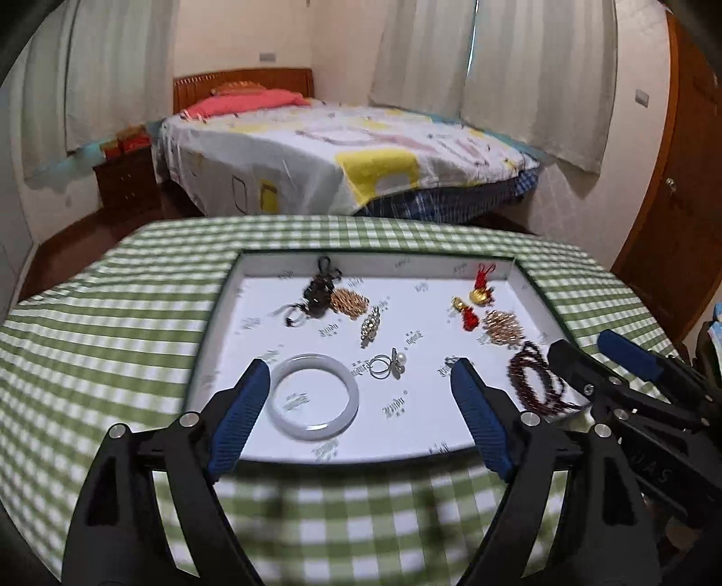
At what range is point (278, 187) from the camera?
1.870 ft

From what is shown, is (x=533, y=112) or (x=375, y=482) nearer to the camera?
(x=375, y=482)

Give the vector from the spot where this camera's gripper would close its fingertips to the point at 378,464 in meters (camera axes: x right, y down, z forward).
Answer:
(0.010, 0.062, 0.003)

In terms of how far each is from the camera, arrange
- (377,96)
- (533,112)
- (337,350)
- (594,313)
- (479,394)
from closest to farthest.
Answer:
(479,394)
(337,350)
(594,313)
(533,112)
(377,96)

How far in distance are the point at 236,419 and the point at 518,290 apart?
33.1 centimetres

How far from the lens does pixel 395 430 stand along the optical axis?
0.180 metres

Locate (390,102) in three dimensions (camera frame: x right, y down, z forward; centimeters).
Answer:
(21.3, -139.1, 170.0)

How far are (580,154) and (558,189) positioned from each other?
0.919 feet

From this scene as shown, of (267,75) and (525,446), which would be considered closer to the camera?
(525,446)

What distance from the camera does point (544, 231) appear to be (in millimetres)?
1441

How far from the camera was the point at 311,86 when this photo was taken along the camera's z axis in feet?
7.240

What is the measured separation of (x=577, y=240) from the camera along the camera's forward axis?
1.295 metres

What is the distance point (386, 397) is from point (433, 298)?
0.430 feet

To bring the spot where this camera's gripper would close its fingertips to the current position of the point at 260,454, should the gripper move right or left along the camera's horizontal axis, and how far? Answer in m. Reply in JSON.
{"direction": "left", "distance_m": 0.067}

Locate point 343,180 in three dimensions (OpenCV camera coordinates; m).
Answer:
(-0.030, -0.186, 0.443)

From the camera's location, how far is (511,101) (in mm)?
1134

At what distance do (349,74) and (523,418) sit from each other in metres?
2.655

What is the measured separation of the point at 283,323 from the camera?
24.7cm

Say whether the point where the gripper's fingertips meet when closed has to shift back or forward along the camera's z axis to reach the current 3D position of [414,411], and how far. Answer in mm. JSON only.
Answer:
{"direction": "forward", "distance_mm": 61}

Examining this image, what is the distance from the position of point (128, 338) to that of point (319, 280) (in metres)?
0.216

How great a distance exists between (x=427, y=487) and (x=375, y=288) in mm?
200

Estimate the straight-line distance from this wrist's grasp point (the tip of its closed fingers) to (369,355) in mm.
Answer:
101

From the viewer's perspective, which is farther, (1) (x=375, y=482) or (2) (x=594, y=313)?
(2) (x=594, y=313)

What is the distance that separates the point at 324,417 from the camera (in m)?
0.182

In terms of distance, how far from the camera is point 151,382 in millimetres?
178

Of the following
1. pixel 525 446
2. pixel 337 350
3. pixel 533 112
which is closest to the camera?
pixel 525 446

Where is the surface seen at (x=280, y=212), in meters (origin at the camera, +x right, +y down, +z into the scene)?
(-0.186, -0.179, 0.602)
